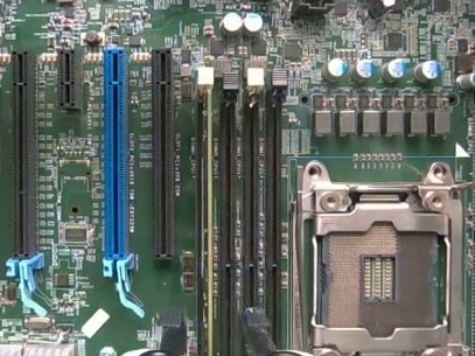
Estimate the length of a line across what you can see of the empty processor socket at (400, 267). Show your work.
Actual size ≈ 6.8 cm
Edge pixels: (311, 267), (460, 267)
Apparent size = 460 − 311 = 149 px
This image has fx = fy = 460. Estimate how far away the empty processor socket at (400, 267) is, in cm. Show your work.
Depth = focal length × actual size / apparent size = 460 × 6.8 / 149 = 21.0 cm
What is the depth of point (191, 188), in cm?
20.5
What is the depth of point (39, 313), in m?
0.19
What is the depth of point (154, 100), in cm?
19.9
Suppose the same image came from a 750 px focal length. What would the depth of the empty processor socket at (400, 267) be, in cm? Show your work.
Depth = focal length × actual size / apparent size = 750 × 6.8 / 149 = 34.2 cm
